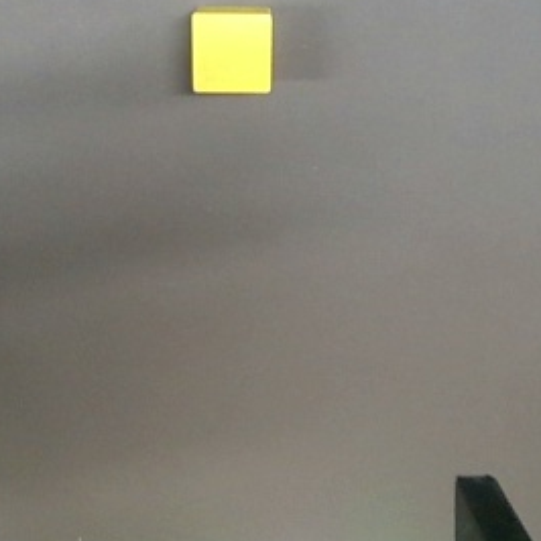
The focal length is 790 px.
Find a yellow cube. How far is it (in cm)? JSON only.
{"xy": [232, 37], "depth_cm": 48.5}
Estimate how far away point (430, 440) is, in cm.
63.9
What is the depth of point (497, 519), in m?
0.128
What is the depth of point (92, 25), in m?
0.525
